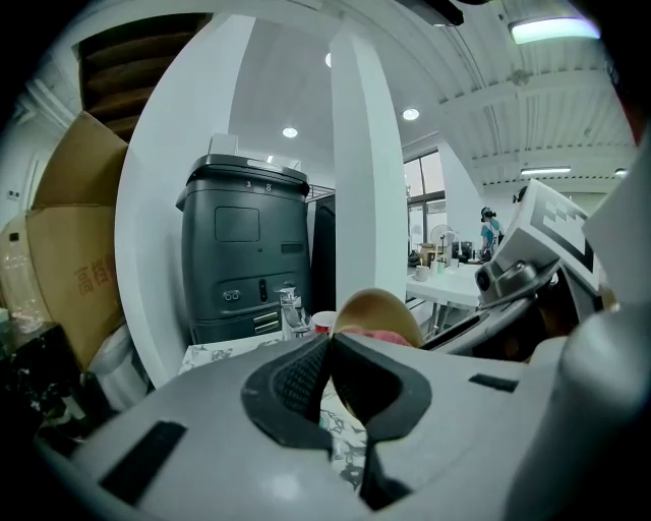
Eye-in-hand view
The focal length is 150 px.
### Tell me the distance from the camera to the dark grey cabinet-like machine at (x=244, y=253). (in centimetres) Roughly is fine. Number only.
51

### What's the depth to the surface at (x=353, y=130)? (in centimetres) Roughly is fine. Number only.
53

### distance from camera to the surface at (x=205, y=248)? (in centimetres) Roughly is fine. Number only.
44

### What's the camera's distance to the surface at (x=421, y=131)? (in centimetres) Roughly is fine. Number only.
339

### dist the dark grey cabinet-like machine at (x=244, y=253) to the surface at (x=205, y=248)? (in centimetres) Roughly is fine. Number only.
13

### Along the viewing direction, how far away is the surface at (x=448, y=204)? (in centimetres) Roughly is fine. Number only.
400

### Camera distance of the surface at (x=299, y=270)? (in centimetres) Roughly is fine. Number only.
68

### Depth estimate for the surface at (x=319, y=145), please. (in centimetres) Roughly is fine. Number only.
415

